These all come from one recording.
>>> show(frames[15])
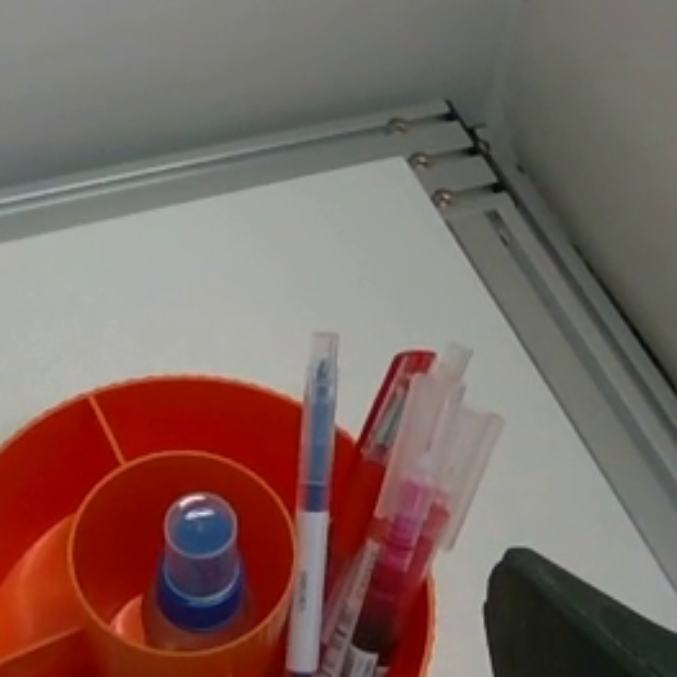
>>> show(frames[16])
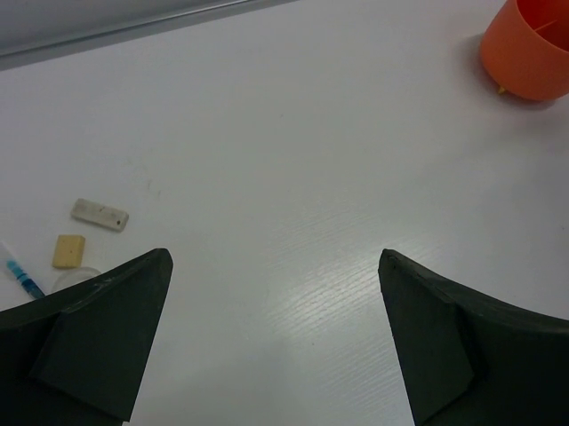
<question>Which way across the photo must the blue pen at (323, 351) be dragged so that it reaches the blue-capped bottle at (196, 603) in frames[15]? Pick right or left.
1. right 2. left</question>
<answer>2</answer>
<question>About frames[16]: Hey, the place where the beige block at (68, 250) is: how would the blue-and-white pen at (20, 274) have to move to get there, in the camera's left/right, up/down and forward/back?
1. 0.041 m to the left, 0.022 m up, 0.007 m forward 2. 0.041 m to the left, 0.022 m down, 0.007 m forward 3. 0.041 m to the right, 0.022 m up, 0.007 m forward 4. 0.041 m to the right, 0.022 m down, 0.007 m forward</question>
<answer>3</answer>
